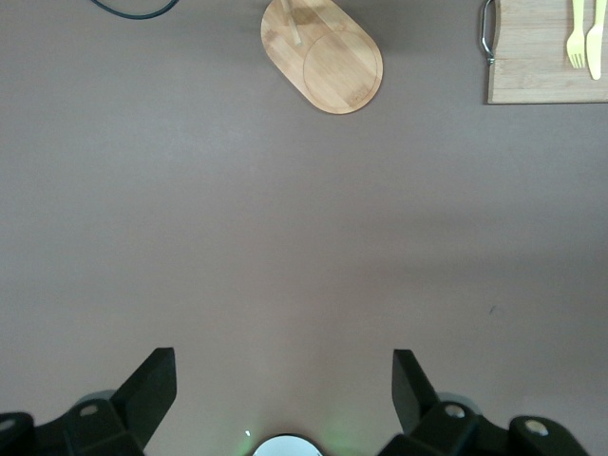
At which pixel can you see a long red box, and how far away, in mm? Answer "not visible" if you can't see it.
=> not visible
Find the depth of pixel 305,368. Measure in mm. Roughly is fine.
=> 695
Range to the bamboo cutting board at pixel 546,66 in mm? Roughly is fine. Answer "not visible" if you can't see it.
=> 581
